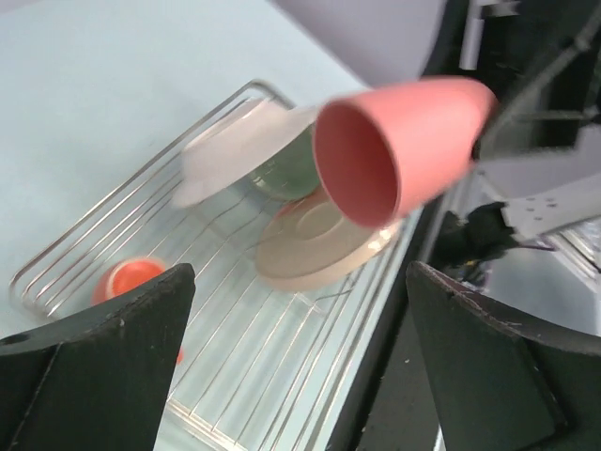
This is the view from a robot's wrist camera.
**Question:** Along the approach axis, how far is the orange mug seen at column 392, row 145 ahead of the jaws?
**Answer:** 6.9 cm more.

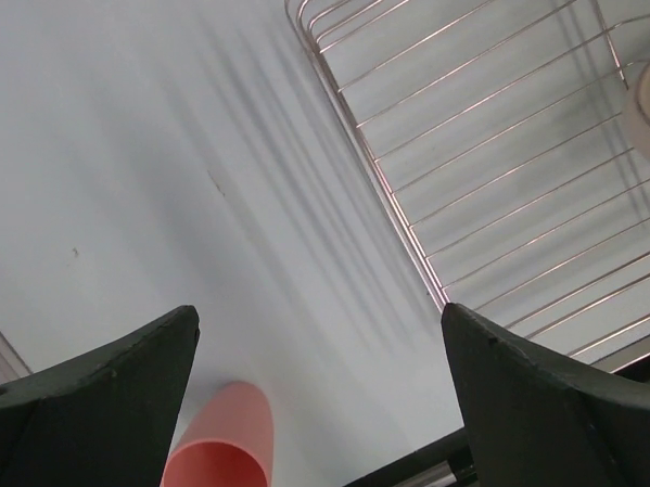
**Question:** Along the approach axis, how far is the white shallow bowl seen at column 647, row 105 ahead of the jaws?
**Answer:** 17.6 cm more.

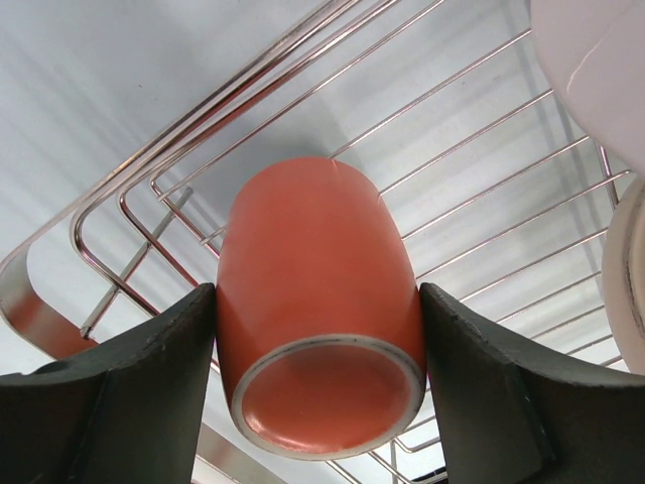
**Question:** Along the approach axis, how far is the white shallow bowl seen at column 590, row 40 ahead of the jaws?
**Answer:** 2.3 cm more.

